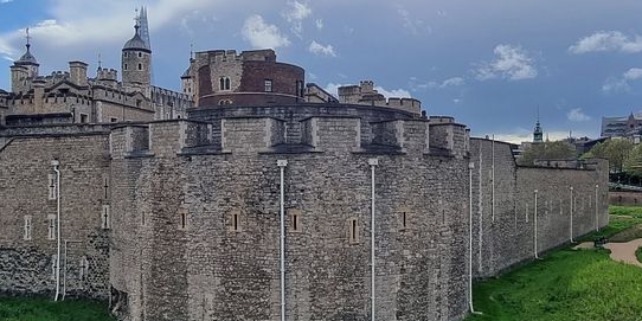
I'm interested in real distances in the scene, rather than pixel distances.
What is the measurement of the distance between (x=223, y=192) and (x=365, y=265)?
5.08 m

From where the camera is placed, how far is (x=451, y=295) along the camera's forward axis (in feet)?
71.2

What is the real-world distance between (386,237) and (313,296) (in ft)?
10.0

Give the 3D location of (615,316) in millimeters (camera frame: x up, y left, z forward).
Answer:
(-5429, -10207, 21450)

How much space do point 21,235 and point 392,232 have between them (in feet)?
55.4

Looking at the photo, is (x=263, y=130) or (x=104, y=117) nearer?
(x=263, y=130)

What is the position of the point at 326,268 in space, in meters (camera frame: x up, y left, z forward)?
(-3.36, -0.14, 18.76)

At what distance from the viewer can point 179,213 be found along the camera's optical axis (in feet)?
63.6

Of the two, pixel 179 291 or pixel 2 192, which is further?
pixel 2 192

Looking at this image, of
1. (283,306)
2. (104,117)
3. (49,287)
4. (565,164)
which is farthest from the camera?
(565,164)

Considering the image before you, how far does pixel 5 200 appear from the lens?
26197mm

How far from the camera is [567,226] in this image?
44247 mm

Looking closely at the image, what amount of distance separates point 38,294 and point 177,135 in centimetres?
1182

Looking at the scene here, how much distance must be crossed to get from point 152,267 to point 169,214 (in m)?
1.94

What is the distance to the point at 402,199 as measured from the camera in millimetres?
19905

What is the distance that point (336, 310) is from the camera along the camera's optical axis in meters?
18.8

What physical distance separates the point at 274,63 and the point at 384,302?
12252mm

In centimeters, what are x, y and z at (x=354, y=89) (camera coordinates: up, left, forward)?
(451, -208, 3769)

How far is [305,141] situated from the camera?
19.1 metres

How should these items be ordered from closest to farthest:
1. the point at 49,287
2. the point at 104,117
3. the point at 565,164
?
the point at 49,287
the point at 104,117
the point at 565,164

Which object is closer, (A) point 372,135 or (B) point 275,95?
(A) point 372,135

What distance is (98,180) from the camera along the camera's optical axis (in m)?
24.8

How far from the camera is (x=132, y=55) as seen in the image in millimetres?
62887
